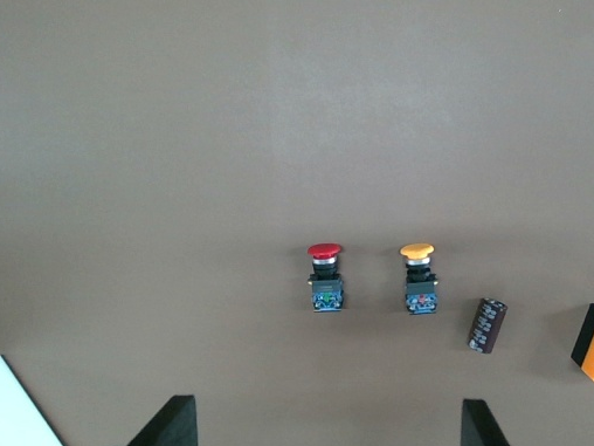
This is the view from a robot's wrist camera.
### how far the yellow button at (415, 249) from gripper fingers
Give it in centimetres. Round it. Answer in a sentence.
It's 37 cm.

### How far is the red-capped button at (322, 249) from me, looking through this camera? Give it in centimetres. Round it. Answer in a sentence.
I'd estimate 53 cm.

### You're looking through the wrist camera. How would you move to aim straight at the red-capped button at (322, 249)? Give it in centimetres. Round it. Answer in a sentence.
Move 3 cm left and 1 cm up.

